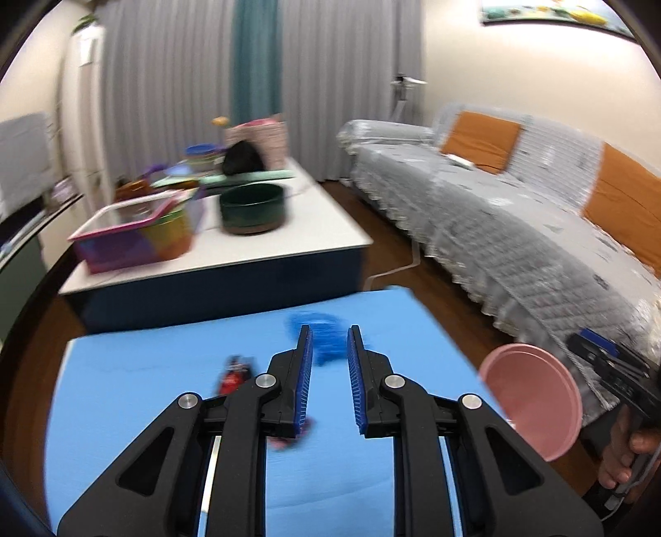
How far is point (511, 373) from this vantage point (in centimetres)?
39.7

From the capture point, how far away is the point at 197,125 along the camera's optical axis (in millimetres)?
1598

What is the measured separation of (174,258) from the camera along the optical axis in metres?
0.36

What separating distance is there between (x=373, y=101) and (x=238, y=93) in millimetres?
1177

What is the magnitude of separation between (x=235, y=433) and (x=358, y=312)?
1.220 feet

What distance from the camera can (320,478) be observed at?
20.2 centimetres

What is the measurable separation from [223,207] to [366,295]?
0.30 m

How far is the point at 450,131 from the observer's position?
54.96 inches

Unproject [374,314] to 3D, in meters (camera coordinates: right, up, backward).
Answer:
(0.071, -0.075, -0.415)

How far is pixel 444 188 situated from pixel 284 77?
5.372 feet

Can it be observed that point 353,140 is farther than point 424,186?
Yes

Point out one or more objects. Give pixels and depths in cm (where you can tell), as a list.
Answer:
- red-and-black wrapper (234,374): 28.4 cm
- pink bin (533,397)
- dark green bowl (253,207): 40.0 cm
- crumpled blue plastic bag (322,339): 33.9 cm
- blue-covered table (131,392): 24.9 cm
- coloured basket (136,236): 31.2 cm

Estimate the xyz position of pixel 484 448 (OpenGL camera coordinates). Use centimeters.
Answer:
(4.0, -4.7, -4.5)

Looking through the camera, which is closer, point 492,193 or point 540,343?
point 540,343

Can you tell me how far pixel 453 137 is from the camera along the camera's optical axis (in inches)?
53.35

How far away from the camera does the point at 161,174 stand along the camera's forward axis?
67.8 centimetres

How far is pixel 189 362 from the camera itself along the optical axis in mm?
315

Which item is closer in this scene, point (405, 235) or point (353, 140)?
point (405, 235)
